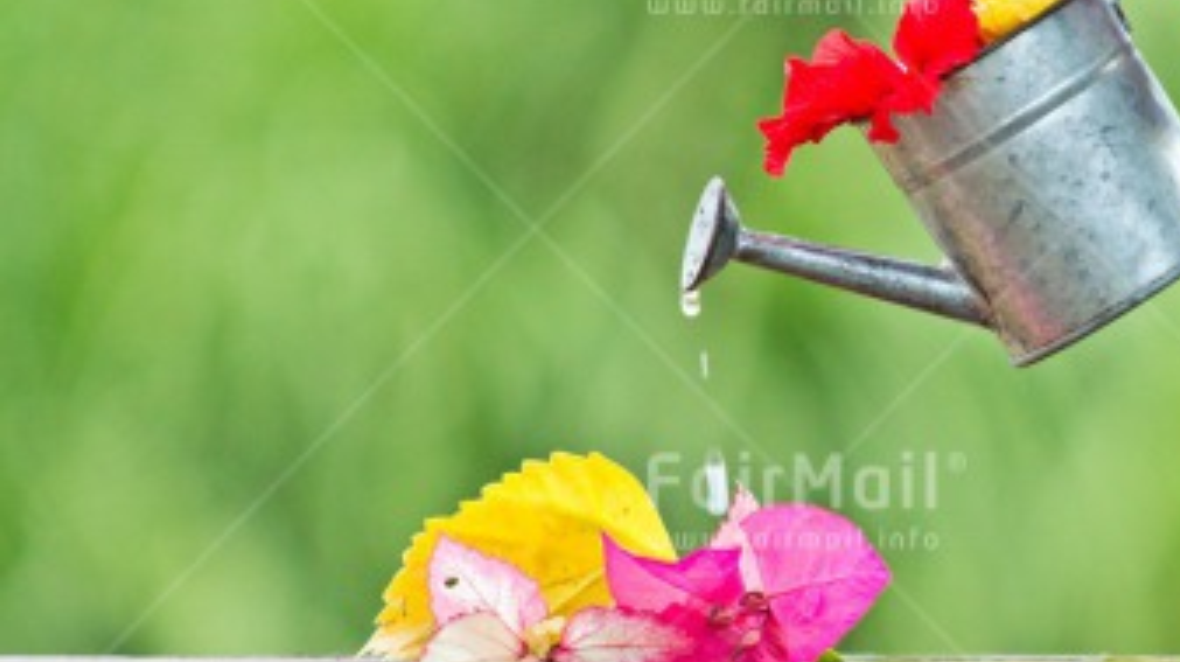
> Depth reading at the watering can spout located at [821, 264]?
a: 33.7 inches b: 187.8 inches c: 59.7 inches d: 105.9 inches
a
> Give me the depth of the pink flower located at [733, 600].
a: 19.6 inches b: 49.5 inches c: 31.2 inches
c
